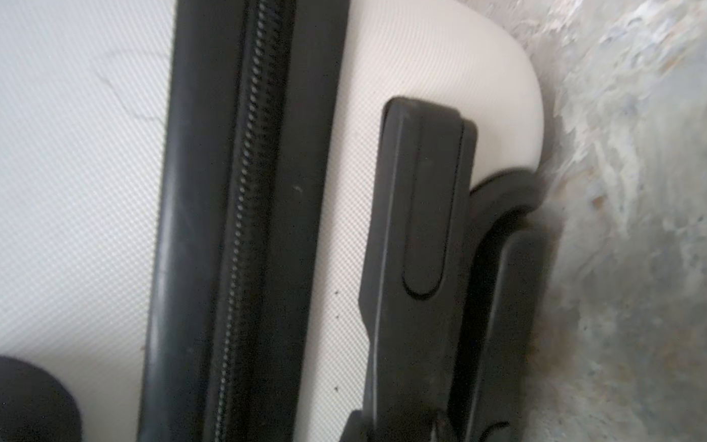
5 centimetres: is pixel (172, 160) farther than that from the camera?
Yes.
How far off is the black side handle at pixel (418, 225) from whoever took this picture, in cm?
About 7.9 centimetres.
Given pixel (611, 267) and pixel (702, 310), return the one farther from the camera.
Pixel (611, 267).
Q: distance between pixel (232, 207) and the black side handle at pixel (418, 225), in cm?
About 4.2 centimetres.
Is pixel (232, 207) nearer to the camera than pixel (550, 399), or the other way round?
Pixel (232, 207).
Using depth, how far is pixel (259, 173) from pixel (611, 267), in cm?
About 10.4 centimetres.
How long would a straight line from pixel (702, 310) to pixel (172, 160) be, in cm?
About 12.5 centimetres.
